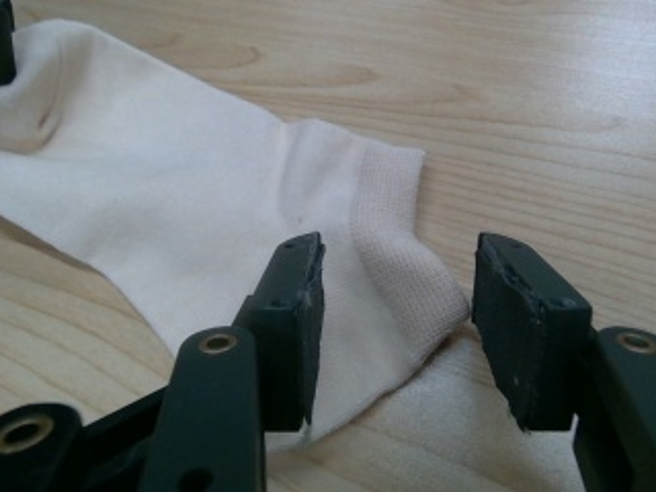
When the spot at pixel [398, 87] and the spot at pixel [349, 265] are compared by distance to the camera, the closer is the spot at pixel [349, 265].
Weighing the spot at pixel [191, 156] against the spot at pixel [458, 441] for camera distance, the nearer is the spot at pixel [458, 441].
The spot at pixel [482, 374] and the spot at pixel [271, 148] differ in depth, and the closer of them is the spot at pixel [482, 374].
distance from the spot at pixel [349, 265] to the spot at pixel [458, 441] is roughly 4.7 cm
Seen from the camera, the spot at pixel [642, 208] lies at a depth of 11.6 cm.
